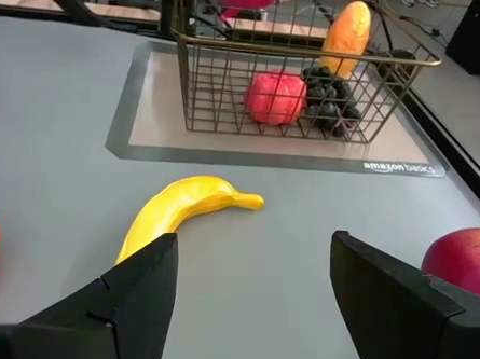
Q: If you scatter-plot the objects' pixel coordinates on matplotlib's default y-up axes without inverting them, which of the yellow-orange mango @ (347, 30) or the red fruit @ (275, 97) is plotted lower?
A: The yellow-orange mango.
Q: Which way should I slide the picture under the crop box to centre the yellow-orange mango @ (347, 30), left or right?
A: Left.
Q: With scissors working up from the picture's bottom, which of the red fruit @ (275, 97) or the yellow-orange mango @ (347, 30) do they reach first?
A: The red fruit.
